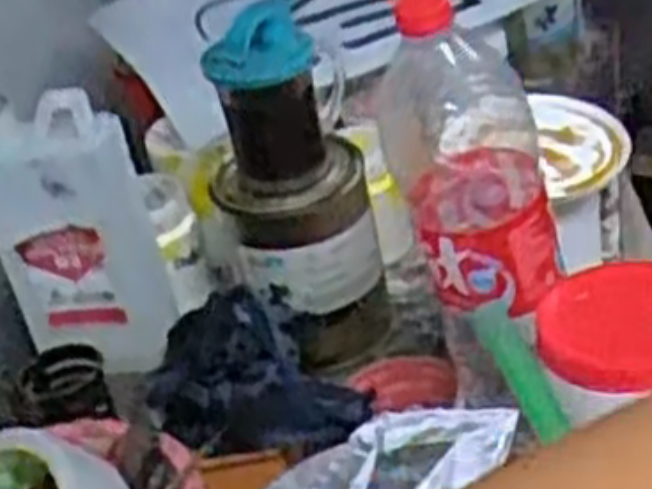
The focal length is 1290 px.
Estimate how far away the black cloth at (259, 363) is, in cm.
79.8
